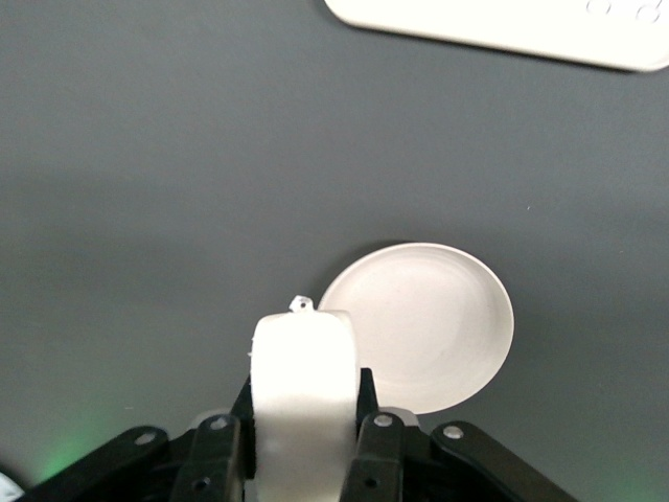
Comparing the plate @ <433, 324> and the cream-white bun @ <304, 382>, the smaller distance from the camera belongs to the cream-white bun.
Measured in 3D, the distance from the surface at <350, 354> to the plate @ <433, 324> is 302 millimeters.
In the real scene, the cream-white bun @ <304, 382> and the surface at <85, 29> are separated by 364 millimeters, point to point.
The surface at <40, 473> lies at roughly 515 millimeters from the camera.
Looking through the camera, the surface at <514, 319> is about 423 millimeters away.
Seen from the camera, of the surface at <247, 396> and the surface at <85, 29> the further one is the surface at <85, 29>.
